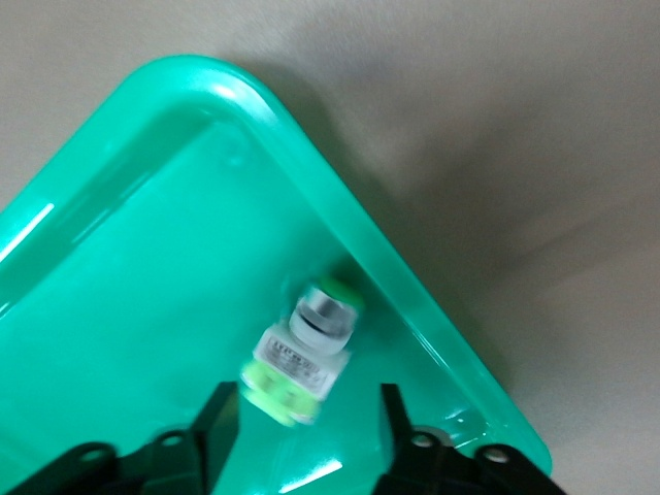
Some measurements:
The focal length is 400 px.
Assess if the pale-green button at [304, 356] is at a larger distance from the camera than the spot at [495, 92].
yes
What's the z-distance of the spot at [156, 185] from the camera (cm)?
Somewhere near 17.2 centimetres.
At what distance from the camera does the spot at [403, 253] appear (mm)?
182 millimetres or so.
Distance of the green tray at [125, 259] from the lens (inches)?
7.5 inches.
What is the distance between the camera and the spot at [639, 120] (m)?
The spot at [639, 120] sits about 0.149 metres away.
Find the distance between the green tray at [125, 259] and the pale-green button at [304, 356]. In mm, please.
approx 97 millimetres
